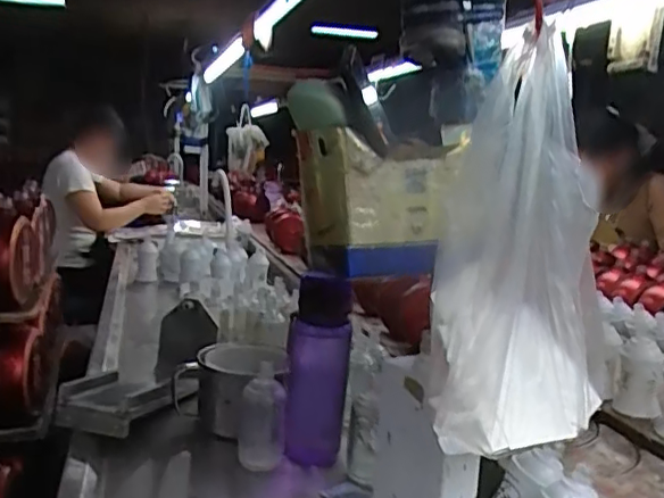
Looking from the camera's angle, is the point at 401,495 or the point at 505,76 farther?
the point at 401,495

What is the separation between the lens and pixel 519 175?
51.9 cm

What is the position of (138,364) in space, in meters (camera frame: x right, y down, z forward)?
(-0.346, 0.206, 1.189)

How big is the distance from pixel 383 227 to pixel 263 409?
12.78 inches

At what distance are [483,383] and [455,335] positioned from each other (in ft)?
0.20

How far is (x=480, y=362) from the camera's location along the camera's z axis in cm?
48.6

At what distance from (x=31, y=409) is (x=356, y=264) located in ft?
2.19

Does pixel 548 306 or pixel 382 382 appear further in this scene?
pixel 382 382

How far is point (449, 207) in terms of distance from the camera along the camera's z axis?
22.87 inches

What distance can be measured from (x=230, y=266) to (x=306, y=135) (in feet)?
3.66

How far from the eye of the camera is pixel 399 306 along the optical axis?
124.8cm

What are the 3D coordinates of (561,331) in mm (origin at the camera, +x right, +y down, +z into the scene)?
(185, 67, 538)

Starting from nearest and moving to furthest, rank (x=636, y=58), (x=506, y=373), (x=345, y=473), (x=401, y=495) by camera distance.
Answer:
(x=506, y=373) → (x=401, y=495) → (x=345, y=473) → (x=636, y=58)

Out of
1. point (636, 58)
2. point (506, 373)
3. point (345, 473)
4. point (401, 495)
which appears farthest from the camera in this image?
point (636, 58)

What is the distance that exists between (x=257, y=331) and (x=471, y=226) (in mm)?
612

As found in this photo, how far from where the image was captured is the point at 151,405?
2.816 ft

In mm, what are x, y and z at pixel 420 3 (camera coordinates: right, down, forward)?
(90, -249, 677)

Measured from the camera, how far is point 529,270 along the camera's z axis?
20.47 inches

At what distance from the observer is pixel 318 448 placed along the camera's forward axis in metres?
0.89

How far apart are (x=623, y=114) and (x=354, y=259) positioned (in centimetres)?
182.7

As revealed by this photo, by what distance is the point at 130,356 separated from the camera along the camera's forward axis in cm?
117.9

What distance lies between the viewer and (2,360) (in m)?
0.99
